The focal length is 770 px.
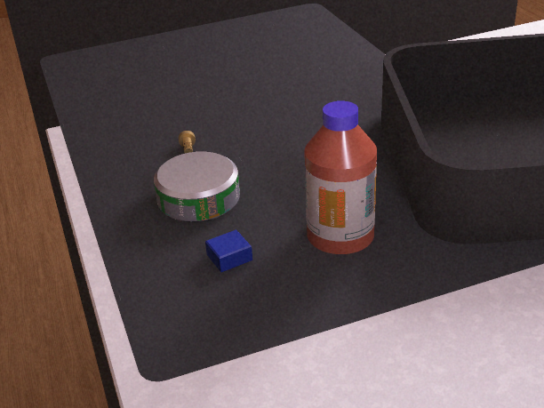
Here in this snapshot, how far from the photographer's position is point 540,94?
919 millimetres

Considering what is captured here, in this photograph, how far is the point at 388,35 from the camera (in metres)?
1.423

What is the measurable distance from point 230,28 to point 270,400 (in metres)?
0.723

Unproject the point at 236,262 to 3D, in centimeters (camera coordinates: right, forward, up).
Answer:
(-3.2, 69.0, -5.3)

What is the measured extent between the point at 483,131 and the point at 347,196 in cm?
27.1

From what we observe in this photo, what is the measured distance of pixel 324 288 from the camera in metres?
0.665

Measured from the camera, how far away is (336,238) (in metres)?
0.692

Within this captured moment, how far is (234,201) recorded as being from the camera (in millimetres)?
762

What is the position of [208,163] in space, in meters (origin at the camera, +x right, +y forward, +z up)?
(-0.065, 0.777, 0.042)

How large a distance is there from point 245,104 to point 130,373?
447 mm

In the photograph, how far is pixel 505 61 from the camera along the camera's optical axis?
89.2 centimetres

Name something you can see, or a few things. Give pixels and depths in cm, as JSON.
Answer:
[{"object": "can", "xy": [196, 187], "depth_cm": 74.2}, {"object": "block", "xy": [228, 251], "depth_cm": 68.4}, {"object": "bottle", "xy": [340, 182], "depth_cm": 65.7}, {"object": "bolt", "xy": [187, 140], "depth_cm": 85.7}]

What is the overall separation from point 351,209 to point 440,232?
9.4 cm

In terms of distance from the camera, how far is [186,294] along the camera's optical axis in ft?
2.188

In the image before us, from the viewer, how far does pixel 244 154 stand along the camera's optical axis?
0.855 meters
